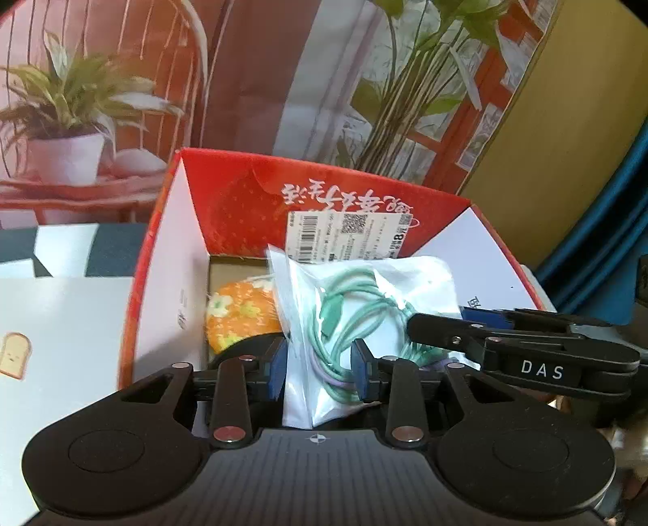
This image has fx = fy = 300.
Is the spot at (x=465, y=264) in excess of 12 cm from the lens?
Yes

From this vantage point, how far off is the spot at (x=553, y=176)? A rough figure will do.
45 cm

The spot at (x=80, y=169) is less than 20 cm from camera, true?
No

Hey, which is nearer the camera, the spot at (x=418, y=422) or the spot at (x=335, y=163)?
The spot at (x=418, y=422)

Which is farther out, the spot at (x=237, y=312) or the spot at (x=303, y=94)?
The spot at (x=303, y=94)

